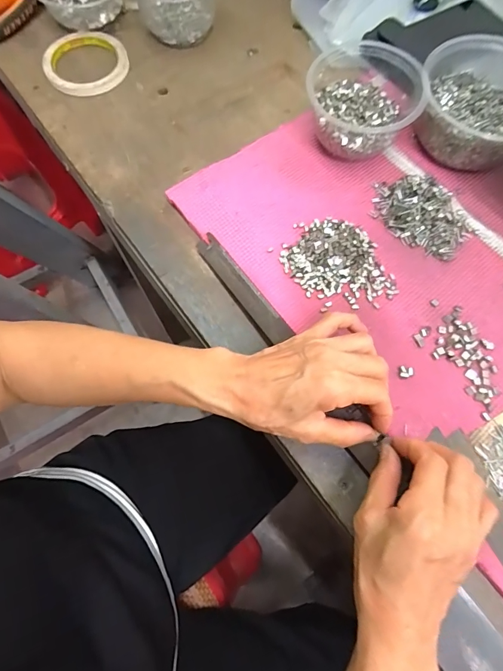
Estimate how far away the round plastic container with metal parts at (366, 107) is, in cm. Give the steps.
Edges: (306, 92), (428, 92)
Real size ≈ 12.7 cm
Size in the image = 428 − 306 = 122 px
Focal length ≈ 380 px
Distance from the camera = focal length × real size / size in the image = 380 × 12.7 / 122 = 39.6 cm
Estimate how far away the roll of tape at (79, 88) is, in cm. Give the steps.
Edges: (41, 65), (129, 65)
Real size ≈ 10.6 cm
Size in the image = 129 − 41 = 88 px
Distance from the camera = focal length × real size / size in the image = 380 × 10.6 / 88 = 45.8 cm
